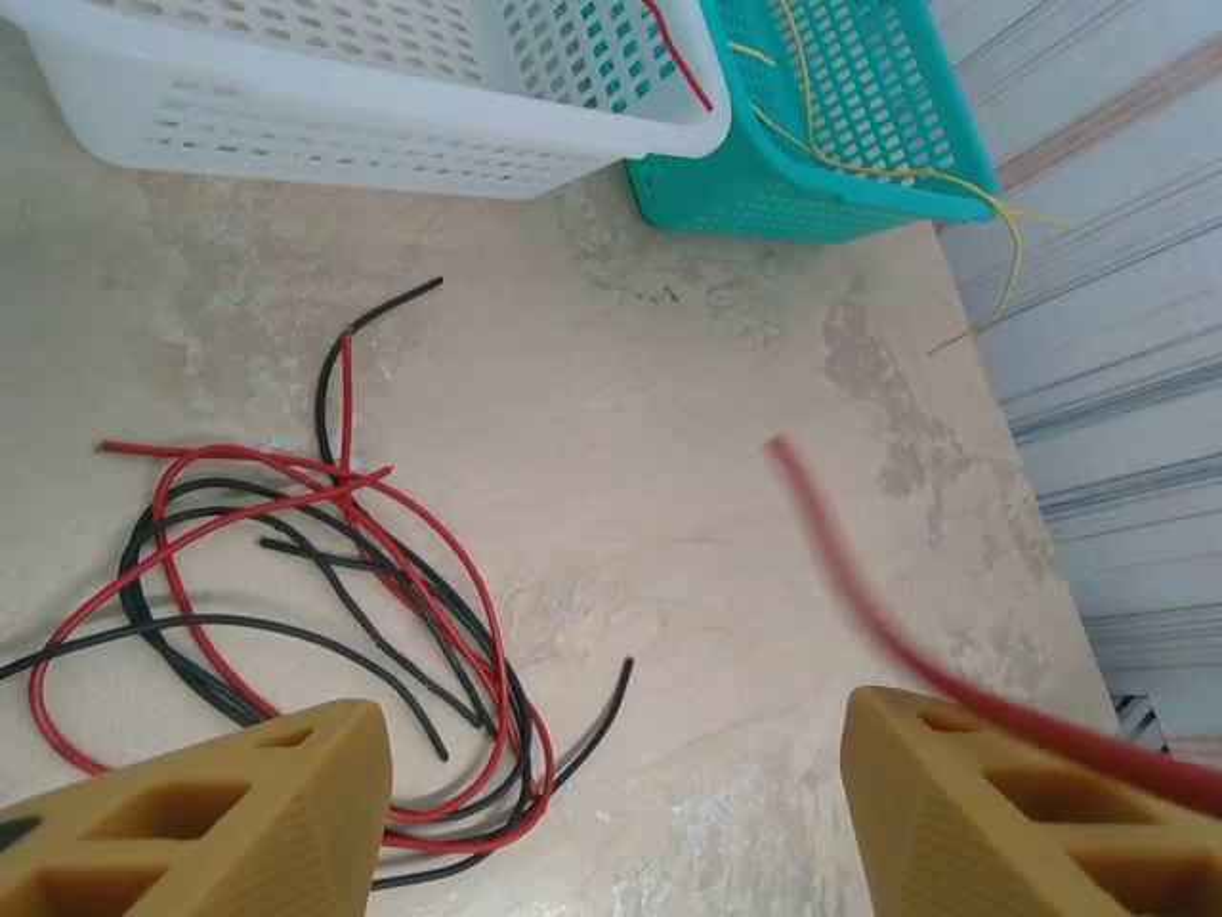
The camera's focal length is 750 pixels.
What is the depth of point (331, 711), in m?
0.085
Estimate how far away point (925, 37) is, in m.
0.500
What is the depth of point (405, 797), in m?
0.259
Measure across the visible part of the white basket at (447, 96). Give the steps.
Actual size ≈ 24.0 cm
Opposite edges: (58, 99), (728, 99)
Apparent size = 728 − 58 = 670 px
